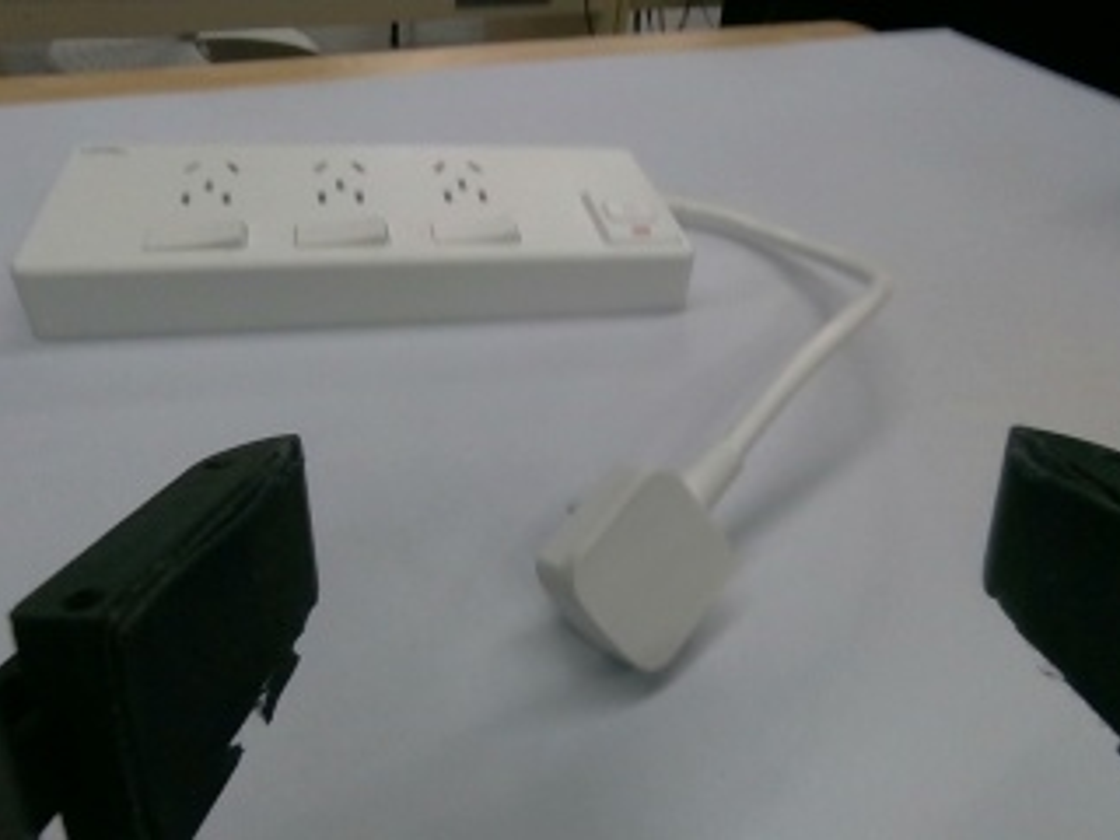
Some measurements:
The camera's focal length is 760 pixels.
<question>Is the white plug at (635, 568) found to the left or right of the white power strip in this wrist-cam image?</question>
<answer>right</answer>
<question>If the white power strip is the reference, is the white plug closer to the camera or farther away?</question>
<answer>closer</answer>
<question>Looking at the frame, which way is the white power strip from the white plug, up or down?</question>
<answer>up</answer>
